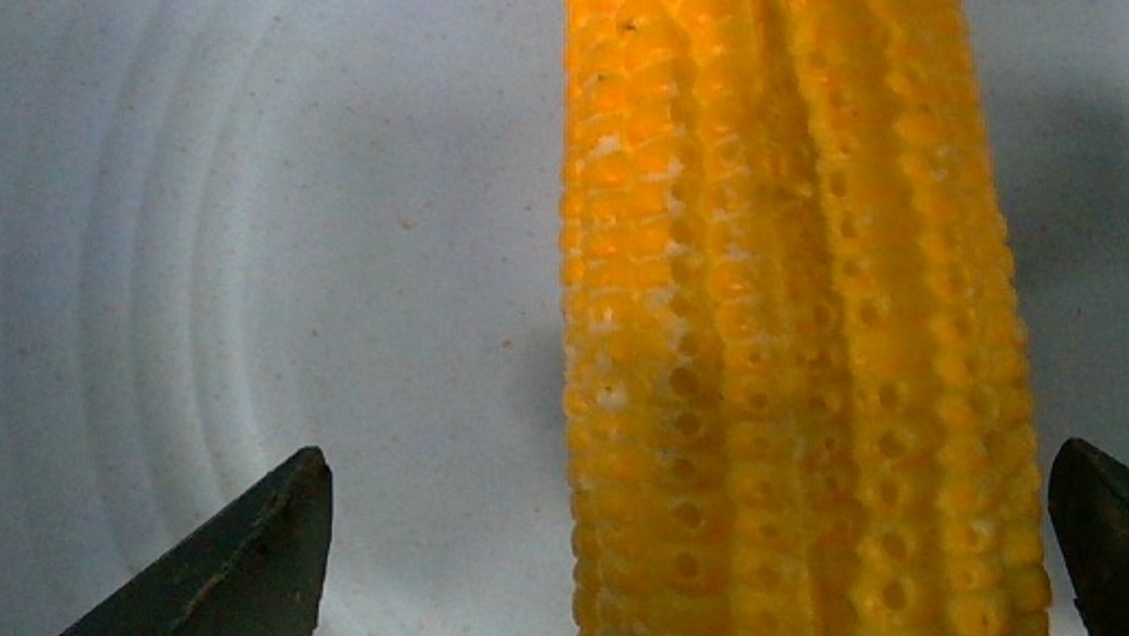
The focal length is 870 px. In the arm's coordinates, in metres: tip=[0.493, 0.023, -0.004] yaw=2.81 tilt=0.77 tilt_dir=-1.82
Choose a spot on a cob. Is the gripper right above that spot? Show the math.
Cob: pixel (791, 328)
Spot straight below the gripper: (684, 467)
Offset right in the picture ≈ 0.010 m
Offset up in the picture ≈ 0.012 m
Picture right, in the arm's axes = (cos(yaw), sin(yaw)) = (cos(2.81), sin(2.81)) = (-0.946, 0.326)
Picture up, in the arm's axes = (-sin(yaw), cos(yaw)) = (-0.326, -0.946)
Move = offset right × picture right + offset up × picture up = 0.010 × (-0.946, 0.326) + 0.012 × (-0.326, -0.946) = (-0.013, -0.008) m
New position = tip + move = (0.493, 0.023) + (-0.013, -0.008) = (0.480, 0.015) m
Length of the move = √((-0.013)² + (-0.008)²) = 0.015 m
Lined up (within 0.02 m)? 0.015 < 0.02, so yes
